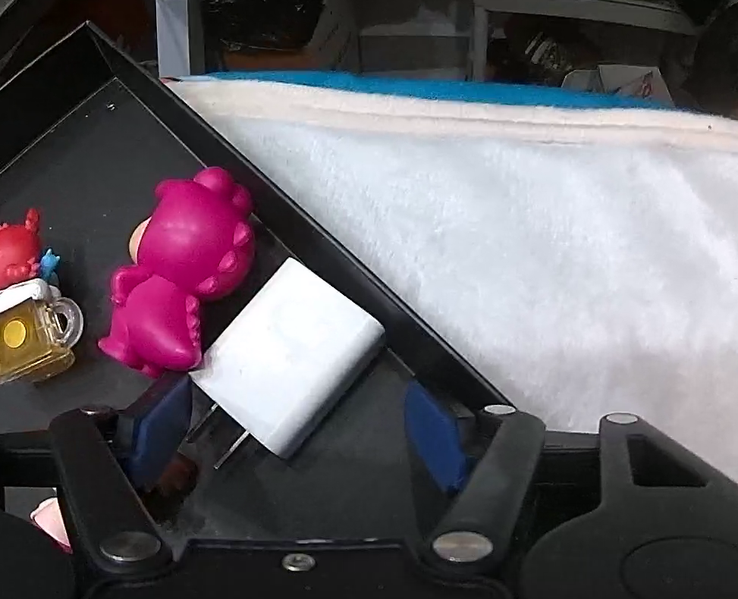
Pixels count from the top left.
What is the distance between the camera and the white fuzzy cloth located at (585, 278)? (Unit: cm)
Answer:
16.8 cm
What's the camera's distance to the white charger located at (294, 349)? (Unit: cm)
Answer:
15.0 cm
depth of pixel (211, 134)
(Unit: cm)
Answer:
16.8 cm
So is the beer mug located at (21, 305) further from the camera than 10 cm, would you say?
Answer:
yes
